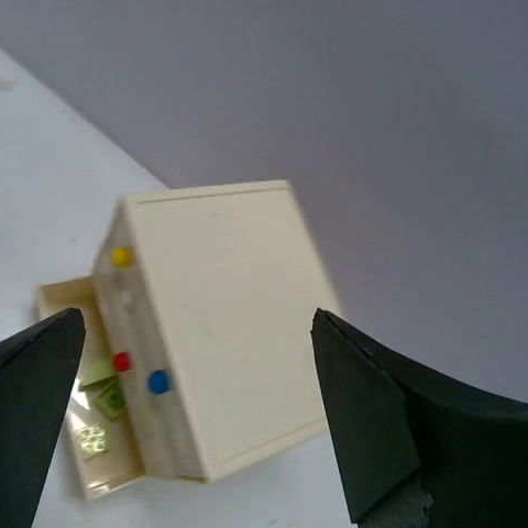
[INFO] the red knob seen at [121, 360] depth along approach from fingertips: 108 millimeters.
[INFO] the yellow knob seen at [121, 255] lateral offset from the fingertips: Left 76 millimeters.
[INFO] TCP to the yellow knob seen at [121, 255] along tool axis: 161 millimeters.
